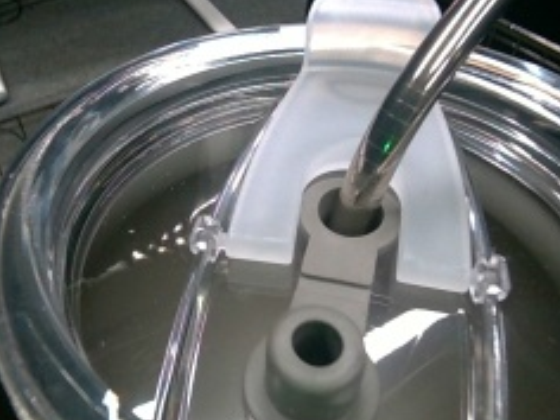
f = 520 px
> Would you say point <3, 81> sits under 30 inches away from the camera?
No
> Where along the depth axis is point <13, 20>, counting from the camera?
1741 millimetres
